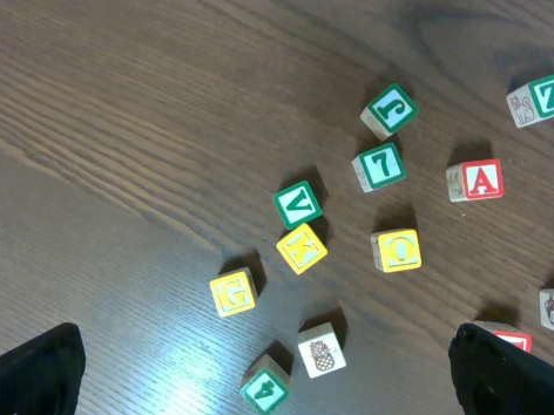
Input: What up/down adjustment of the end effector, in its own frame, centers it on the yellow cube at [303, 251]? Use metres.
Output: 0.088 m down
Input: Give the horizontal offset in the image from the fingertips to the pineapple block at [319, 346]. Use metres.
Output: 0.044 m right
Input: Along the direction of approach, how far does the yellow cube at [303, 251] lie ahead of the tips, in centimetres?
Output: 18.4 cm
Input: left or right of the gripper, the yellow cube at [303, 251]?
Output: right
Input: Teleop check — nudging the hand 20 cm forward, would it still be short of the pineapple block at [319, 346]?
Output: no
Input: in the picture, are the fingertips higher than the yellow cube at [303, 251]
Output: no
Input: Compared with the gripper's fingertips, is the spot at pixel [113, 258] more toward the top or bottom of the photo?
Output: top
